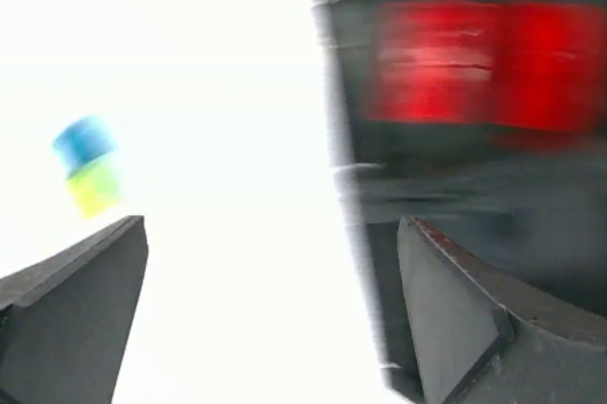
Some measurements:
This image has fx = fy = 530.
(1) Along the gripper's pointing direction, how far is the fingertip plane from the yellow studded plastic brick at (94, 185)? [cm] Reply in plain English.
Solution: The gripper's remaining advance to be level with the yellow studded plastic brick at (94, 185) is 12.8 centimeters.
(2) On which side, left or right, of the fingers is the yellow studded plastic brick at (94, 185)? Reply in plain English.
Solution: The yellow studded plastic brick at (94, 185) is positioned to the gripper's left.
